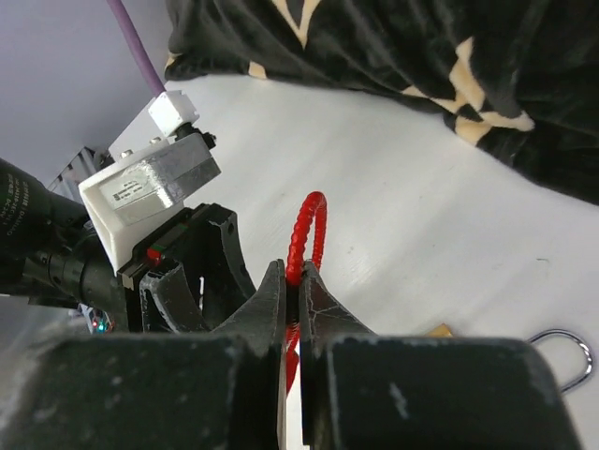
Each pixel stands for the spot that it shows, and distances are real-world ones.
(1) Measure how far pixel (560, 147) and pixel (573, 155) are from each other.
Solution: ~1.2 cm
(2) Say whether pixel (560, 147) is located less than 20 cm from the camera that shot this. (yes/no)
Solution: no
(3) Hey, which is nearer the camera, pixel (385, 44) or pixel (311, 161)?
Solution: pixel (385, 44)
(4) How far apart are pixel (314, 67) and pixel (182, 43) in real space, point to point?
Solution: It's about 24.8 cm.
